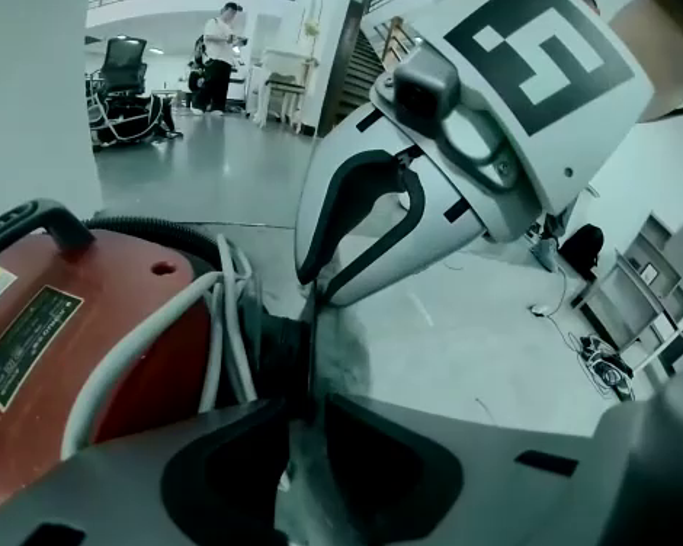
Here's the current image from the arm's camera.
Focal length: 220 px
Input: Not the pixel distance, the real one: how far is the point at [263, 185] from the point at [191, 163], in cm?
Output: 32.4 centimeters
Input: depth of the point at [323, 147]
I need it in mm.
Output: 127 millimeters
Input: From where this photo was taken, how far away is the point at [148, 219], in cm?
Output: 23.0 centimeters
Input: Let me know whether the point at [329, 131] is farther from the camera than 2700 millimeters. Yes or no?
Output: no
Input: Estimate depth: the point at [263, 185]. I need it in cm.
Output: 60.1 centimeters
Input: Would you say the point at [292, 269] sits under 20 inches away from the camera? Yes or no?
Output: yes
